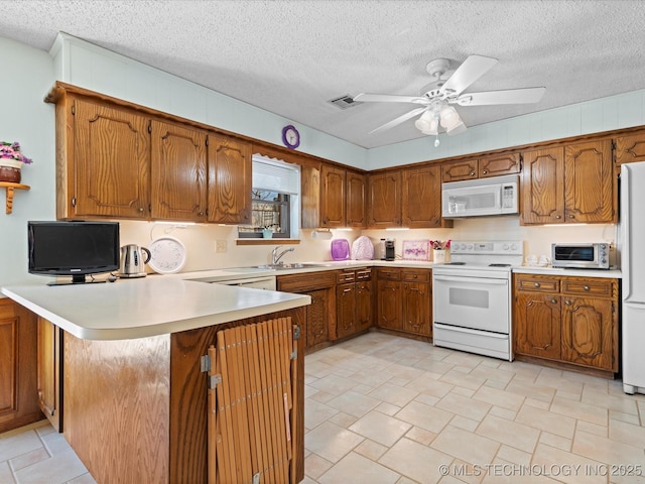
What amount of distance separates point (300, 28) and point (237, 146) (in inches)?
52.6

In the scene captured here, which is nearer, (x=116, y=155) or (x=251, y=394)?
(x=251, y=394)

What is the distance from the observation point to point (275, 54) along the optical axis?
2457 millimetres

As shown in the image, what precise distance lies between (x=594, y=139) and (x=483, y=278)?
163cm

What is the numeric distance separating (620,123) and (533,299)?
68.5 inches

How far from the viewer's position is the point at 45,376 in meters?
2.17

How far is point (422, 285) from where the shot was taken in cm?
404

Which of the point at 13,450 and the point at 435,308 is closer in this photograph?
the point at 13,450

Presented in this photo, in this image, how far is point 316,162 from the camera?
4.15 meters

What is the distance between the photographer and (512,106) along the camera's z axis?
338cm

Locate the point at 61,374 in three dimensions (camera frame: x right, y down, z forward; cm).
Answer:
(-148, 75, 197)

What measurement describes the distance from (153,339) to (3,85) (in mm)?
2269

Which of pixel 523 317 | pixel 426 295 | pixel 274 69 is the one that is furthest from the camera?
pixel 426 295

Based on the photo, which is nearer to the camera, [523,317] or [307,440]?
[307,440]

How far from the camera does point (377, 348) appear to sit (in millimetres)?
3832

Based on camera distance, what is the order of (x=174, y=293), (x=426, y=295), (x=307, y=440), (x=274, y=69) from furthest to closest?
(x=426, y=295) → (x=274, y=69) → (x=307, y=440) → (x=174, y=293)

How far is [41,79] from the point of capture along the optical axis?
240cm

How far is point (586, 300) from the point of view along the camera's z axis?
3.04m

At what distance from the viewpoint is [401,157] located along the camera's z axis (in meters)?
4.55

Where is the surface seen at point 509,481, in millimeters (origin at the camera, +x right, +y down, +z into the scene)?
(921, 1179, 1708)

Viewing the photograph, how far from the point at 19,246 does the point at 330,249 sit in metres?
3.21

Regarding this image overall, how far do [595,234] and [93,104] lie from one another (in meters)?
4.48

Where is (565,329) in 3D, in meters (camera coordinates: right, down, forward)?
(2.20, 0.79, 3.14)
